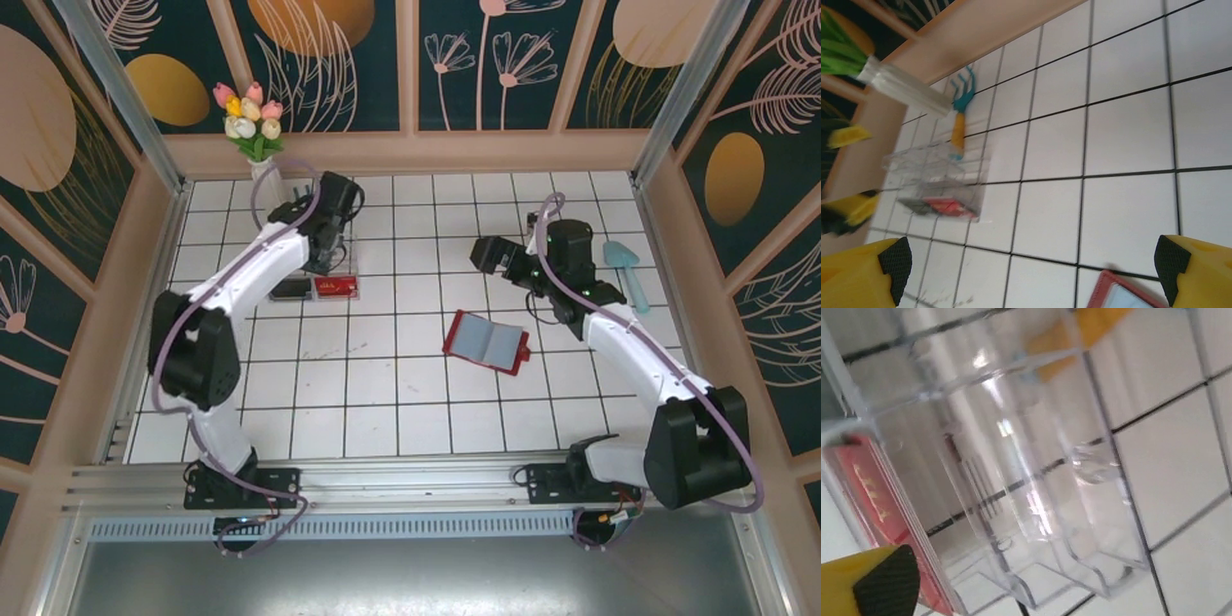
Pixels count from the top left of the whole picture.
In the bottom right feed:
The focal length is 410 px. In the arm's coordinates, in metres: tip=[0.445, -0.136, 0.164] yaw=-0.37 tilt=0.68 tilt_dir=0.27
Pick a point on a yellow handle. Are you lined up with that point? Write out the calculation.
Yellow handle: at (1110, 311)
Where the gripper would land if it went straight down: (928, 465)
Offset right in the picture ~ 0.103 m
Offset up in the picture ~ 0.087 m
Picture right, in the arm's axes = (cos(yaw), sin(yaw)) = (cos(-0.37), sin(-0.37)) = (0.932, -0.362)
Picture up, in the arm's axes = (-sin(yaw), cos(yaw)) = (0.362, 0.932)
Move = offset right * picture right + offset up * picture up = 0.103 * (0.932, -0.362) + 0.087 * (0.362, 0.932) = (0.127, 0.044) m
Goal = tip + move = (0.445, -0.136) + (0.127, 0.044) = (0.572, -0.092) m
Distance to move = sqrt(0.127**2 + 0.044**2) = 0.134 m
Lined up (within 0.02 m)? 0.134 >= 0.02, so no
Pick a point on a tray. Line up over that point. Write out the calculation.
Tray: at (1056, 508)
Where the gripper would land if it went straight down: (928, 465)
Offset right in the picture ~ 0.077 m
Offset up in the picture ~ -0.036 m
Picture right, in the arm's axes = (cos(yaw), sin(yaw)) = (cos(-0.37), sin(-0.37)) = (0.932, -0.362)
Picture up, in the arm's axes = (-sin(yaw), cos(yaw)) = (0.362, 0.932)
Move = offset right * picture right + offset up * picture up = 0.077 * (0.932, -0.362) + (-0.036) * (0.362, 0.932) = (0.059, -0.061) m
Goal = tip + move = (0.445, -0.136) + (0.059, -0.061) = (0.504, -0.197) m
Distance to move = sqrt(0.059**2 + (-0.061)**2) = 0.085 m
Lined up before the move (within 0.02 m)? 0.085 >= 0.02, so no
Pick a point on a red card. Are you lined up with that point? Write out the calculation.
Red card: at (873, 508)
Where the gripper would land if it went straight down: (928, 465)
Offset right in the picture ~ -0.031 m
Offset up in the picture ~ -0.012 m
Picture right, in the arm's axes = (cos(yaw), sin(yaw)) = (cos(-0.37), sin(-0.37)) = (0.932, -0.362)
Picture up, in the arm's axes = (-sin(yaw), cos(yaw)) = (0.362, 0.932)
Move = offset right * picture right + offset up * picture up = -0.031 * (0.932, -0.362) + (-0.012) * (0.362, 0.932) = (-0.033, 0.000) m
Goal = tip + move = (0.445, -0.136) + (-0.033, 0.000) = (0.412, -0.136) m
Distance to move = sqrt((-0.033)**2 + 0.000**2) = 0.033 m
Lined up (within 0.02 m)? 0.033 >= 0.02, so no
